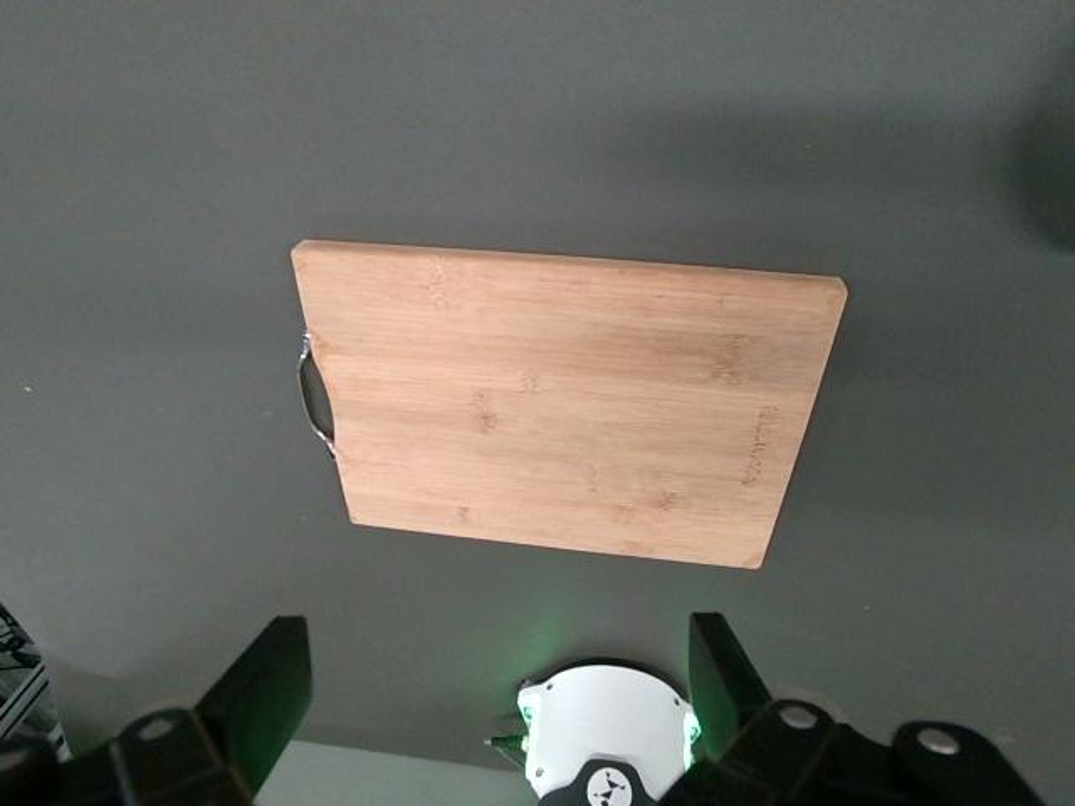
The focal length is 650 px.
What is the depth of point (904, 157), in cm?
33.4
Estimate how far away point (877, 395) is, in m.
0.416
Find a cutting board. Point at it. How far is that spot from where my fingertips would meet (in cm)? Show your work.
Where the fingertips would meet: pixel (501, 656), depth ≈ 16.4 cm
Cutting board: pixel (583, 403), depth ≈ 43.3 cm
Forward = object depth - fingertip depth = 43.3 - 16.4 = 26.9 cm
Right of the fingertips ≈ 3.8 cm
Down from the fingertips ≈ -6.6 cm
Distance = sqrt(forward^2 + right^2 + down^2) = sqrt(26.9^2 + 3.8^2 + (-6.6)^2) = 28.0 cm
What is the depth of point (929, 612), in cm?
52.3
